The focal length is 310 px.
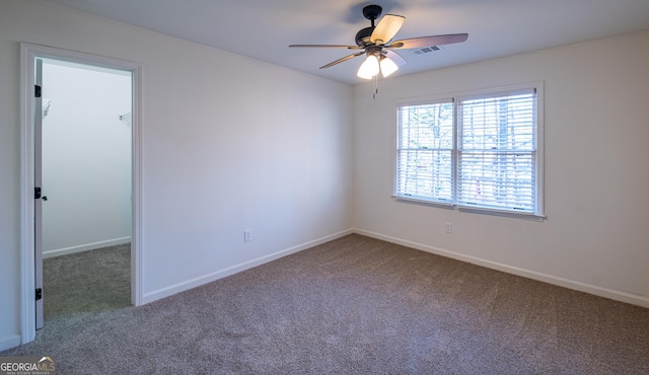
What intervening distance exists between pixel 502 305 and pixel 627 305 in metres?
1.16

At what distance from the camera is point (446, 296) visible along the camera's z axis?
9.90ft

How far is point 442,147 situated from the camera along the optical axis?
4.11m

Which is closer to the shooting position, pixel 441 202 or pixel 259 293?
pixel 259 293

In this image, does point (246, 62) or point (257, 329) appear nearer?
point (257, 329)

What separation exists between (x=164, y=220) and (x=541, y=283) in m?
3.98

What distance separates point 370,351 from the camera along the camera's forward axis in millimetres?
2184

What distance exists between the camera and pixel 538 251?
340 cm

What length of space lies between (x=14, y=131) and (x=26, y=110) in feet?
0.55

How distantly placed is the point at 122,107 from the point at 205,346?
4.03 metres

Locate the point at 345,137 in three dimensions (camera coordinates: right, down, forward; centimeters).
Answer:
(34, -82, 500)

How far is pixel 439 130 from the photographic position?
4.12 m

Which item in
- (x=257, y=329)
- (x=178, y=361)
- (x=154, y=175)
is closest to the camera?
(x=178, y=361)

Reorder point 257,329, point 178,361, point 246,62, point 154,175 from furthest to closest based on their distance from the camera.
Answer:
point 246,62 > point 154,175 > point 257,329 > point 178,361

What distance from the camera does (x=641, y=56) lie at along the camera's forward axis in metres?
2.76

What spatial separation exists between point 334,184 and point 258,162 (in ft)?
4.93

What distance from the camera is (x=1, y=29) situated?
212cm

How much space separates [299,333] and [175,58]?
277cm

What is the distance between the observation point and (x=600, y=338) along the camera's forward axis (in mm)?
2332

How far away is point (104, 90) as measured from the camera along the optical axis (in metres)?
4.50

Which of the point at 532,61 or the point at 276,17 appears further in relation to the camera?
the point at 532,61

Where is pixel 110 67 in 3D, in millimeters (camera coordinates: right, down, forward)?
(-1846, -1034, 2637)

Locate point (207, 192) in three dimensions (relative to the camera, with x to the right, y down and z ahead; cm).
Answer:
(-126, 5, 330)
